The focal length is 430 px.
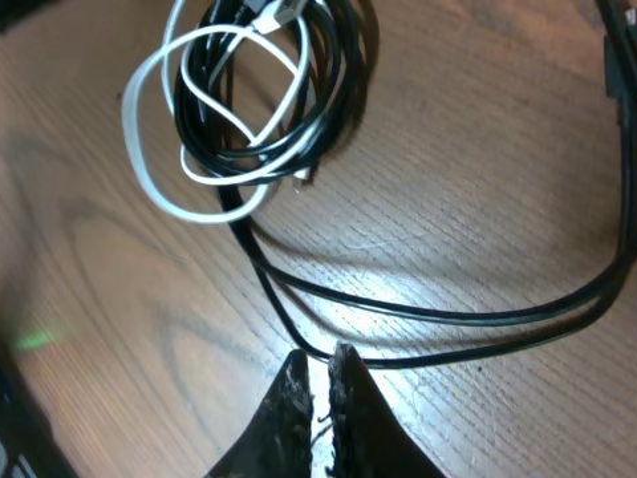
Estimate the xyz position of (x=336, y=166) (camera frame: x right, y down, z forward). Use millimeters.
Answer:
(8, -33, 199)

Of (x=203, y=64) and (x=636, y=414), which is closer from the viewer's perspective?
(x=636, y=414)

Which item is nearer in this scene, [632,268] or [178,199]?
[632,268]

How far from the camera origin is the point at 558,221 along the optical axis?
159mm

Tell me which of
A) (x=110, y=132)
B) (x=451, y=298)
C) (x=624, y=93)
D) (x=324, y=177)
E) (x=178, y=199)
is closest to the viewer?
(x=624, y=93)

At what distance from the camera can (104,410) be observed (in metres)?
0.297

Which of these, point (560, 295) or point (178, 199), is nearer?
point (560, 295)

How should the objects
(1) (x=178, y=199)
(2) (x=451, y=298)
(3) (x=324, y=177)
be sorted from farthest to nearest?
(1) (x=178, y=199)
(3) (x=324, y=177)
(2) (x=451, y=298)

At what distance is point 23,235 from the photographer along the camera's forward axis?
0.330 m

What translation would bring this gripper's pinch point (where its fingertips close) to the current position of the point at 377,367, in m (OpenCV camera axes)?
(0.029, 0.024, 0.101)

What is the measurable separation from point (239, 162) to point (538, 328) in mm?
151

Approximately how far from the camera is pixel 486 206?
0.557ft

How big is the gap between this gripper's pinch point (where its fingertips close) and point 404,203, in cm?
11.0

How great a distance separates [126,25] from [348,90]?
161 millimetres

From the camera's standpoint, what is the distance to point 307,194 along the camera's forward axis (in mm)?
207

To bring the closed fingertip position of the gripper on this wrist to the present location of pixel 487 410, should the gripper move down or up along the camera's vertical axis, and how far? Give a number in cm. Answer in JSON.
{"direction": "down", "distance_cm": 3.5}

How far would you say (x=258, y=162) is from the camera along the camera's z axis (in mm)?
209

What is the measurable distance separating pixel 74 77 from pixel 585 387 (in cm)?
33.4

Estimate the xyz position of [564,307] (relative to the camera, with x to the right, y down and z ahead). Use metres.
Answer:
(0.090, 0.025, 0.158)

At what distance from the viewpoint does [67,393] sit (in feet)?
1.040

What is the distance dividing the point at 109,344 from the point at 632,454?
28.6cm

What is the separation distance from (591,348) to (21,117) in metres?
0.385

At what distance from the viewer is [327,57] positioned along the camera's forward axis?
7.66 inches

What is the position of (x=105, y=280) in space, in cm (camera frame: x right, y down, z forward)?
(-14.3, 2.8, 28.5)

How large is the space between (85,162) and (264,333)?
17.4 centimetres

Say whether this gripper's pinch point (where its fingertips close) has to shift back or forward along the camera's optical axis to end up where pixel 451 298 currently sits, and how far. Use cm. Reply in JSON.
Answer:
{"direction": "forward", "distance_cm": 8.4}

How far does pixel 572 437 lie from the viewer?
16.2 cm
